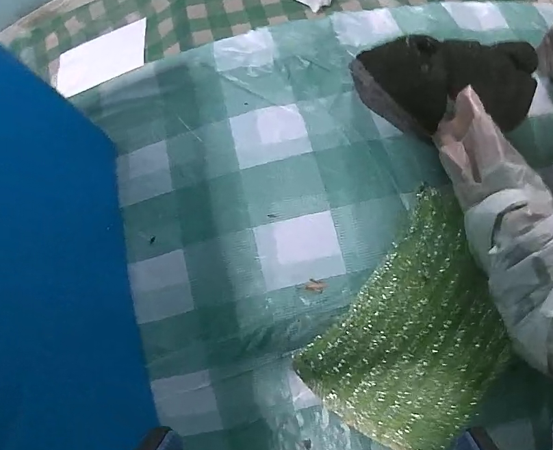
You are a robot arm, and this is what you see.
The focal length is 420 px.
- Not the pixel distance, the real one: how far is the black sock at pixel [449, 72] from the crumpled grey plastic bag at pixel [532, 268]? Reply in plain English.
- A string stretched from the black sock at pixel [449, 72] to the crumpled grey plastic bag at pixel [532, 268] would measure 9.0 centimeters.
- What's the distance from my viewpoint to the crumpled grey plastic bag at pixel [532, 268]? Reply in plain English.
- In camera coordinates, the crumpled grey plastic bag at pixel [532, 268] has a depth of 11.1 centimeters.
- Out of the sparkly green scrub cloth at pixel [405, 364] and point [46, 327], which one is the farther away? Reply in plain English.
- Between the sparkly green scrub cloth at pixel [405, 364] and point [46, 327], the one lying at greater depth is the sparkly green scrub cloth at pixel [405, 364].
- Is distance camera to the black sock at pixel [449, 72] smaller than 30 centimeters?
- yep
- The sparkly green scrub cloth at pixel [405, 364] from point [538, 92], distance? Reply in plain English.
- distance from the sparkly green scrub cloth at pixel [405, 364] to point [538, 92] is roughly 16.5 centimeters
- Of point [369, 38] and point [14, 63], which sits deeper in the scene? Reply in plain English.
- Out of point [369, 38] and point [14, 63], the one further from the camera is point [369, 38].
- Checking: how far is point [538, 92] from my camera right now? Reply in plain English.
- Seen from the camera, point [538, 92] lies at a depth of 19.1 centimeters.
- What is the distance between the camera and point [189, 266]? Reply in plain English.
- The image puts point [189, 266] at a depth of 19.2 centimeters.
